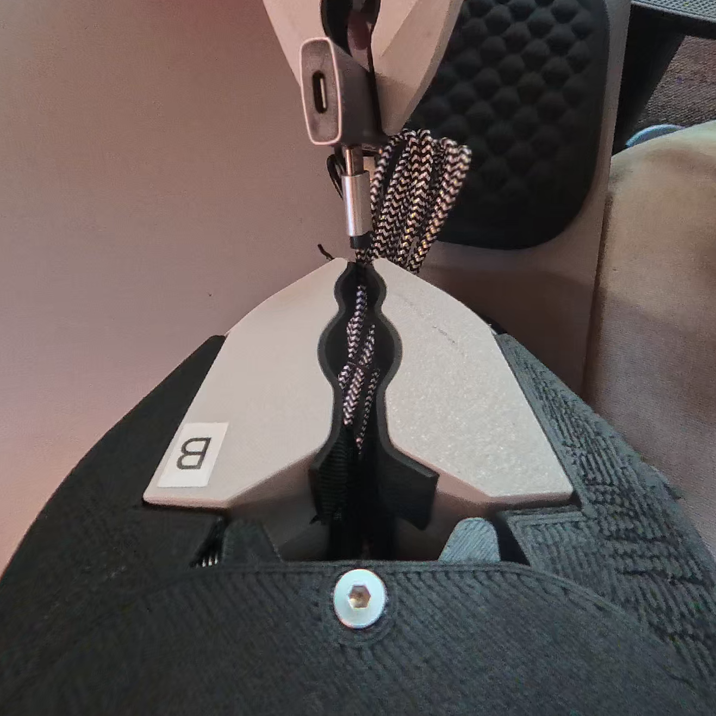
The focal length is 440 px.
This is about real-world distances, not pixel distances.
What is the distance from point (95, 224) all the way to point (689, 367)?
1.062 ft

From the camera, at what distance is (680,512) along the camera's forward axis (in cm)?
6.5

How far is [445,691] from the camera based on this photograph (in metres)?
0.048

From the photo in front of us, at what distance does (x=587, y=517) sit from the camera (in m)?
0.065

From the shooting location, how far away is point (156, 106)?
0.858 feet

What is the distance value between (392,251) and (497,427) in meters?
0.082

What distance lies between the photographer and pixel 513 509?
0.217ft

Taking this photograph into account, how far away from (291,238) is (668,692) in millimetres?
229

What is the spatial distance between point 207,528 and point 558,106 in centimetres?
25.2

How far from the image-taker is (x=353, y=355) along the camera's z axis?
144 millimetres

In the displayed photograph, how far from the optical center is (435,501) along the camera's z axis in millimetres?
71

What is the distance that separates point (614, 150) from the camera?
47.2 centimetres

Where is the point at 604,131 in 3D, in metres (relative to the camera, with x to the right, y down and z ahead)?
(0.139, -0.128, 0.228)

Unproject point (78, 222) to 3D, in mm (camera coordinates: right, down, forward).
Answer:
(-168, -83, 257)

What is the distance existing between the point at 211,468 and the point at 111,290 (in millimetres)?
221

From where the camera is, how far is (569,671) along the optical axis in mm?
49

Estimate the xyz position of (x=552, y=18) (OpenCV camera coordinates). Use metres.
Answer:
(0.110, -0.192, 0.220)

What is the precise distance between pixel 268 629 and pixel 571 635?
0.105ft
